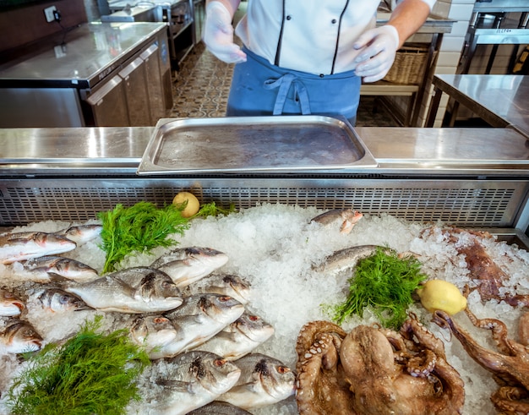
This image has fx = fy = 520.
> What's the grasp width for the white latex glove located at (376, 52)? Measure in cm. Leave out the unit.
9.4
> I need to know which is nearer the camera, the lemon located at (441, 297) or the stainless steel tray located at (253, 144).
lemon
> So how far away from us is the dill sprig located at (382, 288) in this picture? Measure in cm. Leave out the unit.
98.7
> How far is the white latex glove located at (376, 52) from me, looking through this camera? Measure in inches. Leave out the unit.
44.9
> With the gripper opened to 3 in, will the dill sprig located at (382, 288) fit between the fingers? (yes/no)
No.
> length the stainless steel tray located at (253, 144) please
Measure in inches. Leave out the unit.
18.7
